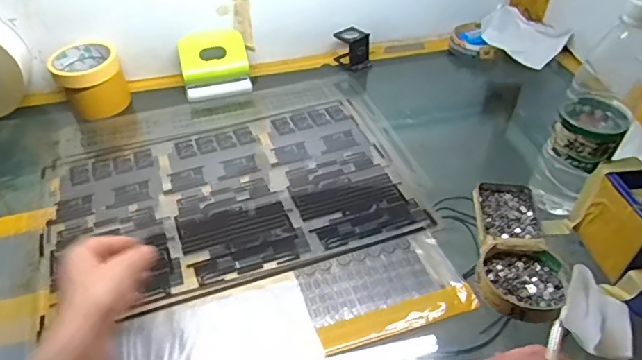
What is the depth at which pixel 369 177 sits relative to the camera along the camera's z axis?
608 mm

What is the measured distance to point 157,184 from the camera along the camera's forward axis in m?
0.596

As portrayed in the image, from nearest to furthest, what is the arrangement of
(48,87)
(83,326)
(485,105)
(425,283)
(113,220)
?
(83,326) → (425,283) → (113,220) → (48,87) → (485,105)

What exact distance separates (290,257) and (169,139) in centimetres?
27.4

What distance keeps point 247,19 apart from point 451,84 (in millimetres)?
458

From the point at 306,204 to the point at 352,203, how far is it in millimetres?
53

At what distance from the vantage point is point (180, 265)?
501 millimetres

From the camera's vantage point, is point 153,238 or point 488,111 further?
point 488,111

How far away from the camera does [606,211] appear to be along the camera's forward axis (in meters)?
0.495

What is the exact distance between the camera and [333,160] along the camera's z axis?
0.628m

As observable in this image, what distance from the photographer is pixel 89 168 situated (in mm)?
619

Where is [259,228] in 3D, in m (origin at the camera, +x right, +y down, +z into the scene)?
(-0.069, 0.054, 0.541)

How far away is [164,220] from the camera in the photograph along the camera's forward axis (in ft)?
1.800

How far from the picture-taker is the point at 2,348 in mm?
428

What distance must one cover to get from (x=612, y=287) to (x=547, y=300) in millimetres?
66

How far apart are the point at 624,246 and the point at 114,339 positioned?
48.2 cm

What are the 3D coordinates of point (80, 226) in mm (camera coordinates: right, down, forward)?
(-275, 53, 545)

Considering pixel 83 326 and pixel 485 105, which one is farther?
pixel 485 105

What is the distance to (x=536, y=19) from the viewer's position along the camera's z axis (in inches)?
35.50

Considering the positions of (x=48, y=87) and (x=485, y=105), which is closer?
(x=48, y=87)

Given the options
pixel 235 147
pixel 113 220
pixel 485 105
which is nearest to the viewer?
pixel 113 220

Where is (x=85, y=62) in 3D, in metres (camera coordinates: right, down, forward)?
(-0.360, -0.180, 0.742)

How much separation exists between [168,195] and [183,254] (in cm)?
9.9
